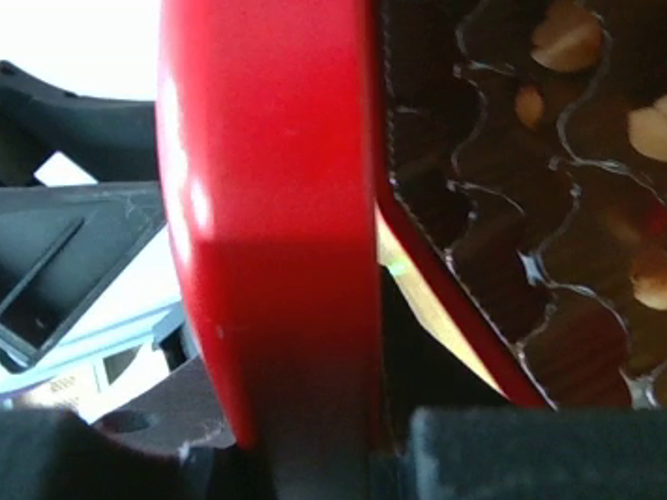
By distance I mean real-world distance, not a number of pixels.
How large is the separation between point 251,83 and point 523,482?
3.6 centimetres

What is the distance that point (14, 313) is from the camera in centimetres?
28.6

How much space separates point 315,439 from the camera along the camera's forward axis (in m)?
0.07

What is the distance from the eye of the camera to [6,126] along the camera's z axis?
353mm

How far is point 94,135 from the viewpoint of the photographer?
0.35 meters

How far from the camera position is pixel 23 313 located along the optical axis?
0.29m

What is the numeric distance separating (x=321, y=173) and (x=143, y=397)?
0.04m

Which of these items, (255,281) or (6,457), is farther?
(255,281)

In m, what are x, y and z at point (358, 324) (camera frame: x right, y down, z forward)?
(0.002, 0.006, 0.062)

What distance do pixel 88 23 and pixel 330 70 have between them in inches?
24.82

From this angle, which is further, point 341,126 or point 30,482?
point 341,126

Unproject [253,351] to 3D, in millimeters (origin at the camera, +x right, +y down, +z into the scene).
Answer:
(-7, 8, 64)

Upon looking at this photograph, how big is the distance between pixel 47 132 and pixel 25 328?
0.11m

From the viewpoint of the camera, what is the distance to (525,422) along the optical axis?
0.111 ft

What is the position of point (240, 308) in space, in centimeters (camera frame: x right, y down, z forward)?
(-0.8, 0.5, 6.1)

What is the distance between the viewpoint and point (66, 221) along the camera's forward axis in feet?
0.90

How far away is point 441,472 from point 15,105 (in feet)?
1.20

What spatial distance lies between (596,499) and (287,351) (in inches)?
1.41

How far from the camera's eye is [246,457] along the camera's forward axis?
72 mm

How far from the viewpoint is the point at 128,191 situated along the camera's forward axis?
269 millimetres

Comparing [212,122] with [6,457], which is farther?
[212,122]
